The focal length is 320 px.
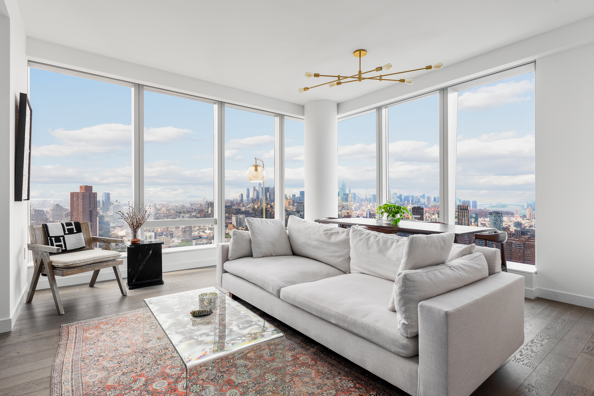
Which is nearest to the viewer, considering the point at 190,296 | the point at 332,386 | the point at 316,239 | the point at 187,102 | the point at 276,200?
the point at 332,386

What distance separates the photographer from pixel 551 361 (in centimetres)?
212

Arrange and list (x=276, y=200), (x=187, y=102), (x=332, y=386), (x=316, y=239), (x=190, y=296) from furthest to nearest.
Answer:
(x=276, y=200) → (x=187, y=102) → (x=316, y=239) → (x=190, y=296) → (x=332, y=386)

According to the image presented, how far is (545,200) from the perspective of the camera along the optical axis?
3.54m

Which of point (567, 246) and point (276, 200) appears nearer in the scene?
point (567, 246)

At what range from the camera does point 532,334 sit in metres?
2.54

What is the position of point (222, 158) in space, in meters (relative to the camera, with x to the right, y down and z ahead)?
(-1.23, -0.66, 5.17)

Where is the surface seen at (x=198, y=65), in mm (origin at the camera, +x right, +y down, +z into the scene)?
(-1333, -1791, 4240)

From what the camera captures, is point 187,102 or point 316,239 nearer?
point 316,239

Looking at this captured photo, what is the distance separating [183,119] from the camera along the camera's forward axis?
4.86 m

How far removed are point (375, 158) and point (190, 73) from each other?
3.25 m

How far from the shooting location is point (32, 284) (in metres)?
3.10

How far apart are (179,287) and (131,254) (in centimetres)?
72

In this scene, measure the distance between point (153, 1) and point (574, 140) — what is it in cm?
434

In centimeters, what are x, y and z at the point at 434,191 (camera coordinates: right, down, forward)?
(202, -10, 471)

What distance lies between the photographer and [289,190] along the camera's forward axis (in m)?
6.08

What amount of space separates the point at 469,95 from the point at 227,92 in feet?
11.7

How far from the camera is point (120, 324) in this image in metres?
2.61

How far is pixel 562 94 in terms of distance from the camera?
3.41m

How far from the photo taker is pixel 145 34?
3402 millimetres

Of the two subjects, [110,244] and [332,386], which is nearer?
[332,386]

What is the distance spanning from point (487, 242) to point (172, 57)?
184 inches

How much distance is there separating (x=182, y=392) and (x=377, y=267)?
5.16ft
